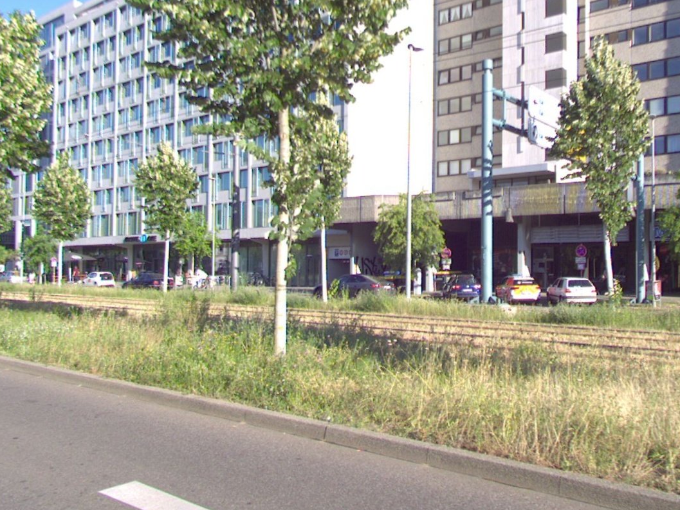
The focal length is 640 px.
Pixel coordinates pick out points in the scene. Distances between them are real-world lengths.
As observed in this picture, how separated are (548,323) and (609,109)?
223 inches

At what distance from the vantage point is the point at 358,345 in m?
8.92

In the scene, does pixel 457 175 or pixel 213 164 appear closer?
pixel 457 175

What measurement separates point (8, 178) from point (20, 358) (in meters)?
6.84

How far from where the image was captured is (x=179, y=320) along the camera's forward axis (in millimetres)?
12514

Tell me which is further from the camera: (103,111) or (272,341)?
(103,111)

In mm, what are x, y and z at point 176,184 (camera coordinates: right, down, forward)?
(-7264, -3075, 29624)

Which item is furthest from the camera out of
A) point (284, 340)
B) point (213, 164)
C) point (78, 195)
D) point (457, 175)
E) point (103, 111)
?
point (103, 111)

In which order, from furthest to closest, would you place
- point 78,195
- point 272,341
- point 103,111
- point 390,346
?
1. point 103,111
2. point 78,195
3. point 390,346
4. point 272,341

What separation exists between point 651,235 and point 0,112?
32.2 m

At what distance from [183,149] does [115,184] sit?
12.8m

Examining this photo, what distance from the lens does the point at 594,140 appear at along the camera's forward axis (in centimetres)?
1577

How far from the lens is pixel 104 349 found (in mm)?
9233

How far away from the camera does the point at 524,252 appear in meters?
40.2

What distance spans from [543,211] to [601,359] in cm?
2996

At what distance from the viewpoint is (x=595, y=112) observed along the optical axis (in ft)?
56.0

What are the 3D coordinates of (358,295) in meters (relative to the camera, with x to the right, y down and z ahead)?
(0.63, 1.29, 21.25)

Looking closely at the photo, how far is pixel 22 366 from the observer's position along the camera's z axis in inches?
356

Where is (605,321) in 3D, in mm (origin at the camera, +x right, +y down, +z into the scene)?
(6374, 1557, 14878)

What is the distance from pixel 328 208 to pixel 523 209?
1960 centimetres

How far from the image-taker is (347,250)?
5319 cm

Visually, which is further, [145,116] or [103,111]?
[103,111]

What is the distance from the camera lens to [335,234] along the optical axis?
166 feet
